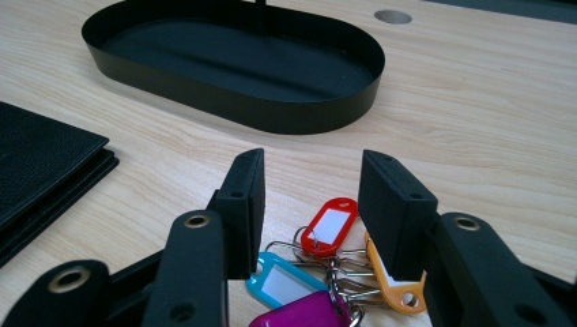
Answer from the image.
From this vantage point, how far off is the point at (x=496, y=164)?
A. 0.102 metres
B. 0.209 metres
B
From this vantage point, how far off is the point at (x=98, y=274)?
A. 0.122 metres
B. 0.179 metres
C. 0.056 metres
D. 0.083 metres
C
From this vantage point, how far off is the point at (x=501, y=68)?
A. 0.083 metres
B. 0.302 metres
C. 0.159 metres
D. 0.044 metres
B
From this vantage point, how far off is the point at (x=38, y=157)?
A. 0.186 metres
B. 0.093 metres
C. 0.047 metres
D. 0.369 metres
A
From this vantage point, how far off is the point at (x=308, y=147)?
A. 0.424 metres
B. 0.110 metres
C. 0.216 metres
C
